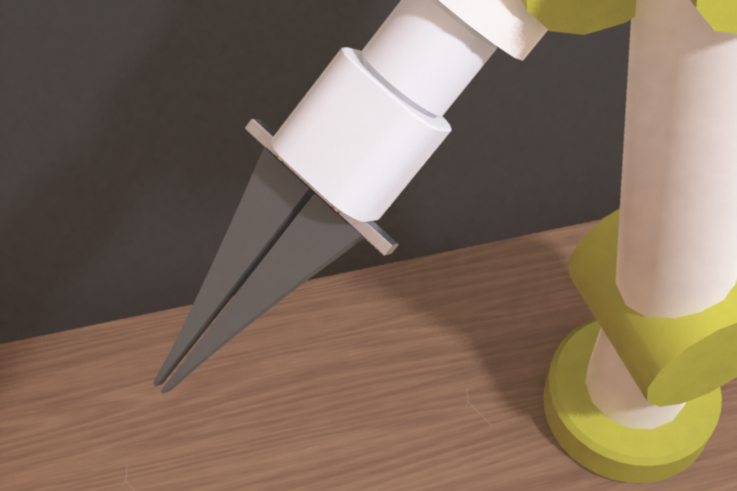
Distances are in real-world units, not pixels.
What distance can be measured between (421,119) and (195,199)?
413 millimetres

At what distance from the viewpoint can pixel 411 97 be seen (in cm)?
51.5

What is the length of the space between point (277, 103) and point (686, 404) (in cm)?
34.3

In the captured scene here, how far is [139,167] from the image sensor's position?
85.3cm

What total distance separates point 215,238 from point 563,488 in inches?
12.73

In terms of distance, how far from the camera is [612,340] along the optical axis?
0.740 m

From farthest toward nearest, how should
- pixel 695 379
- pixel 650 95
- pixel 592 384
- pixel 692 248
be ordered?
pixel 592 384 > pixel 695 379 > pixel 692 248 > pixel 650 95

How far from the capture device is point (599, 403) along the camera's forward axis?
32.08 inches

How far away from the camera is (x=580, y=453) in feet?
2.692

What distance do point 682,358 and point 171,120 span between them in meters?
0.367

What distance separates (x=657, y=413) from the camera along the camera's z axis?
794 millimetres

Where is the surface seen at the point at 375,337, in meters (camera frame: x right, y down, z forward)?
(0.005, 0.067, 0.888)

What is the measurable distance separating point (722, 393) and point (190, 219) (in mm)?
406

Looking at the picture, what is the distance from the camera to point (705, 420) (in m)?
0.816

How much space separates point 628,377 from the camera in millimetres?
768

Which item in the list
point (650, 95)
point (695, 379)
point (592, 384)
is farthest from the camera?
point (592, 384)

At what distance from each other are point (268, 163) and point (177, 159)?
31.9 cm

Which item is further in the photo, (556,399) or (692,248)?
(556,399)

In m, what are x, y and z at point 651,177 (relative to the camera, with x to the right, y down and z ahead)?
(0.136, -0.033, 0.590)

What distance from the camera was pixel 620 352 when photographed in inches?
28.86

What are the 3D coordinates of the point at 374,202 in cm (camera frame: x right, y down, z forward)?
(0.2, -1.9, 52.9)

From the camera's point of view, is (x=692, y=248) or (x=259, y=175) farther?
(x=692, y=248)

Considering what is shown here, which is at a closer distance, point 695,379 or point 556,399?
point 695,379
